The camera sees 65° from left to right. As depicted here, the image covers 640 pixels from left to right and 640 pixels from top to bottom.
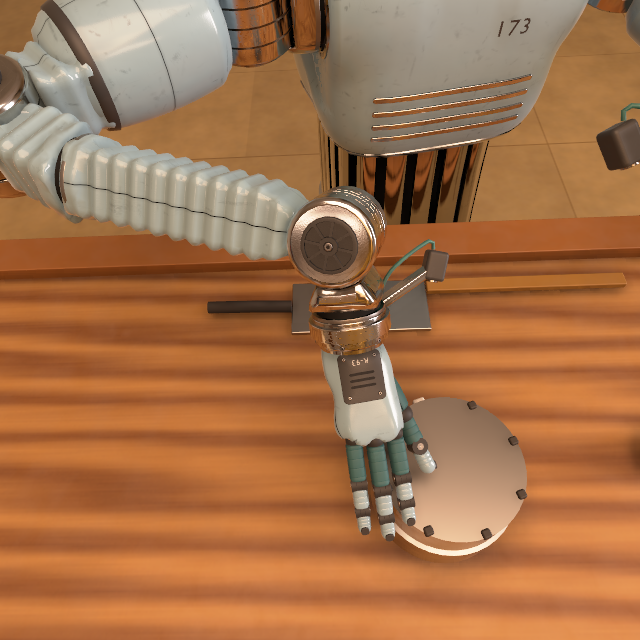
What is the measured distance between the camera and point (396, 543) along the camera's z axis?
511 mm

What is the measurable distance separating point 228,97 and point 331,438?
6.794ft

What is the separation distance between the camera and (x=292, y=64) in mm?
2376

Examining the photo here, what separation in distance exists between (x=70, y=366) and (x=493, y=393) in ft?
1.73

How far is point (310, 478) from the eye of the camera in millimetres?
554

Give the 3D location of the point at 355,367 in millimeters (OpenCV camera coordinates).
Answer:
(28, 37, 396)

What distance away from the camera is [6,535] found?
536mm

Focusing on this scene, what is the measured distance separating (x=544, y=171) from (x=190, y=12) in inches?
69.58

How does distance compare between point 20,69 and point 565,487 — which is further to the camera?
point 565,487

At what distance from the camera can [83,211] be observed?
39.7 centimetres

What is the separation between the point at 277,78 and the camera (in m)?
2.32

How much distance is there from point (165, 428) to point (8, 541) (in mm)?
192

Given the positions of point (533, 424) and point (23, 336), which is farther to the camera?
point (23, 336)

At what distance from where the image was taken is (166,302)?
2.273 feet

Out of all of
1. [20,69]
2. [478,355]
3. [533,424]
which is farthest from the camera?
[478,355]

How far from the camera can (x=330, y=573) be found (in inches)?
19.78

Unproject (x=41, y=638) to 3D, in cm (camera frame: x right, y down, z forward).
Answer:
(-26.7, 30.6, 48.4)

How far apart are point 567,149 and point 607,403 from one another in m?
1.70

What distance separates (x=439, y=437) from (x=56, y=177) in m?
0.39

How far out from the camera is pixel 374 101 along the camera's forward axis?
568mm

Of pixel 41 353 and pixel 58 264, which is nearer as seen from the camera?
pixel 41 353

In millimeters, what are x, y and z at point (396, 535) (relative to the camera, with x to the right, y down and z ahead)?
(74, 207, 485)

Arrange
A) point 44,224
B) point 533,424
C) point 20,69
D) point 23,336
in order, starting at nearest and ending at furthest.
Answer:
1. point 20,69
2. point 533,424
3. point 23,336
4. point 44,224
